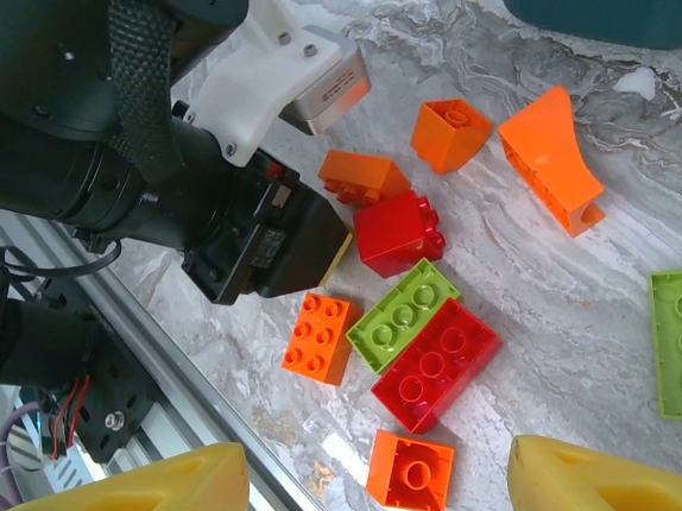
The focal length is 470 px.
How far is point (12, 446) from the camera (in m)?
0.393
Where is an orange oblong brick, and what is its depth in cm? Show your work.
Position in the image: (538, 137)
Opposite edges: (530, 104), (578, 235)
Size in the image = sqrt((578 - 530)**2 + (235 - 104)**2) = 140 px
True size ~ 7.2 cm
Distance = focal length * true size / size in the image = 470 * 7.2 / 140 = 24.2 cm
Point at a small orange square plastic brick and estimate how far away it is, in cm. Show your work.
Position in the image: (319, 349)
Opposite edges: (310, 377), (336, 299)
Size in the image = sqrt((336 - 310)**2 + (377 - 299)**2) = 82 px
True size ~ 4.6 cm
Distance = focal length * true size / size in the image = 470 * 4.6 / 82 = 26.4 cm
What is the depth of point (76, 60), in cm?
11.4
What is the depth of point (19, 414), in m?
0.399
